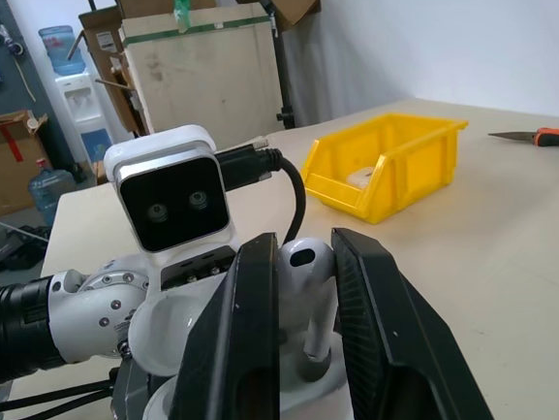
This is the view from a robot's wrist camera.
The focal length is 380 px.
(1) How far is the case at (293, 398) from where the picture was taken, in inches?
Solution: 4.1 in
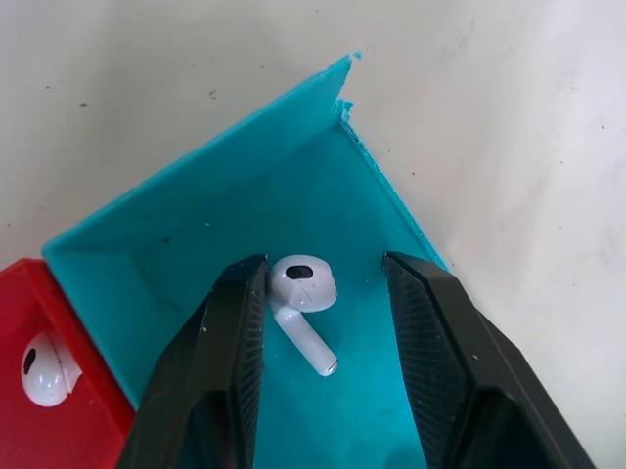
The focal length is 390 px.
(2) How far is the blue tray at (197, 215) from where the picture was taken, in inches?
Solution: 4.1 in
